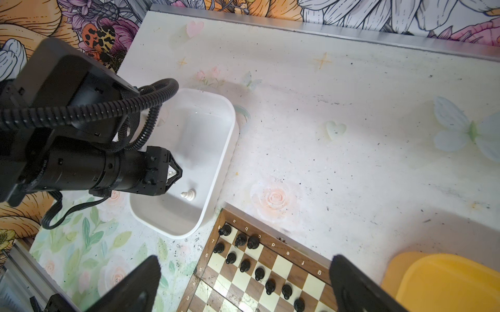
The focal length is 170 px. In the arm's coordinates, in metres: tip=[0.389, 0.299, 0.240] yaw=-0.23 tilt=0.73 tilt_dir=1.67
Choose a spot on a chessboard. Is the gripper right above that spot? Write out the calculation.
Chessboard: at (257, 272)
Going straight down, the gripper lands at: (279, 223)
Offset right in the image: about -0.036 m
Offset up in the image: about -0.070 m
Image right, in the arm's axes = (cos(yaw), sin(yaw)) = (cos(-0.23), sin(-0.23)) = (0.974, -0.228)
Image up, in the arm's axes = (-sin(yaw), cos(yaw)) = (0.228, 0.974)
Move = offset right * image right + offset up * image up = -0.036 * (0.974, -0.228) + (-0.070) * (0.228, 0.974) = (-0.051, -0.060) m
Goal = tip + move = (0.389, 0.299) + (-0.051, -0.060) = (0.338, 0.239) m
Distance to move = sqrt((-0.051)^2 + (-0.060)^2) = 0.079 m
Lined up (within 0.02 m)? 0.079 >= 0.02, so no
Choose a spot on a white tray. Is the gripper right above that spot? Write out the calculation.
White tray: at (197, 130)
Going straight down, the gripper lands at: (279, 223)
Offset right in the image: about -0.172 m
Offset up in the image: about 0.181 m
Image right, in the arm's axes = (cos(yaw), sin(yaw)) = (cos(-0.23), sin(-0.23)) = (0.974, -0.228)
Image up, in the arm's axes = (-sin(yaw), cos(yaw)) = (0.228, 0.974)
Move = offset right * image right + offset up * image up = -0.172 * (0.974, -0.228) + 0.181 * (0.228, 0.974) = (-0.126, 0.216) m
Goal = tip + move = (0.389, 0.299) + (-0.126, 0.216) = (0.263, 0.515) m
Distance to move = sqrt((-0.126)^2 + 0.216^2) = 0.250 m
Lined up (within 0.02 m)? 0.250 >= 0.02, so no
